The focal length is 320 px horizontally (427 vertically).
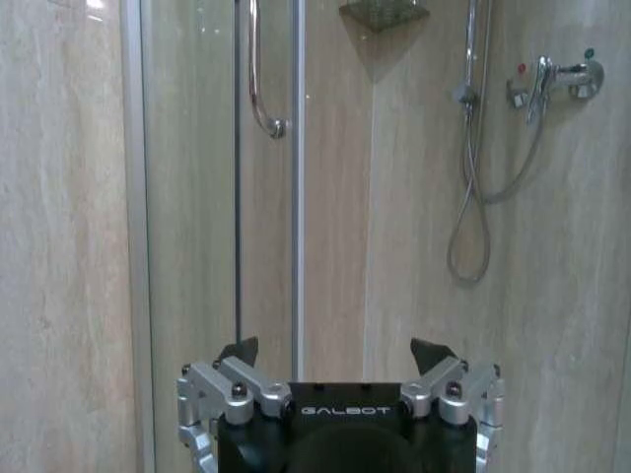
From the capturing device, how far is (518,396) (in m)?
0.93

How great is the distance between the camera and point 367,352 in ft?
4.26

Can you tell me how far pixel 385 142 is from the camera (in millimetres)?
1209

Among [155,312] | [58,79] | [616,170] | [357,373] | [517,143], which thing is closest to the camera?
[58,79]

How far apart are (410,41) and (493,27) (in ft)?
0.90

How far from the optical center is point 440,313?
1081 mm

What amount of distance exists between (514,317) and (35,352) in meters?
1.13

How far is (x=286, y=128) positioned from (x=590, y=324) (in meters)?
0.87

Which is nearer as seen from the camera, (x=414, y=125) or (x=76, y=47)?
(x=76, y=47)

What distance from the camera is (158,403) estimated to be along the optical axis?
714 millimetres

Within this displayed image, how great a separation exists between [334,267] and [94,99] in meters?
0.79

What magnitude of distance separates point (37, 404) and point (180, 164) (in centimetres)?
43.2

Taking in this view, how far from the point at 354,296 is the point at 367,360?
209 millimetres

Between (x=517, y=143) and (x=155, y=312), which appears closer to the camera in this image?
(x=155, y=312)

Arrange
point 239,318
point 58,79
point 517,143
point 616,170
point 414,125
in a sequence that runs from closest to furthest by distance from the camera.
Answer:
1. point 239,318
2. point 58,79
3. point 616,170
4. point 517,143
5. point 414,125

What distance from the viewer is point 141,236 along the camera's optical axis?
0.66 meters

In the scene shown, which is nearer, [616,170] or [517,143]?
[616,170]

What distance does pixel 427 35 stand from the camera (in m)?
1.09

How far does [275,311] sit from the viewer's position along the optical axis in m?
0.97

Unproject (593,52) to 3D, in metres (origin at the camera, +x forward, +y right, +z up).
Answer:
(0.793, 0.656, 0.344)

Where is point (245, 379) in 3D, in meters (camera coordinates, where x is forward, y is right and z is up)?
(0.141, -0.034, -0.045)

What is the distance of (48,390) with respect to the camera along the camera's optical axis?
23.78 inches

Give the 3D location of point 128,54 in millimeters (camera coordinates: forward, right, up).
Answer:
(630, -382, 275)
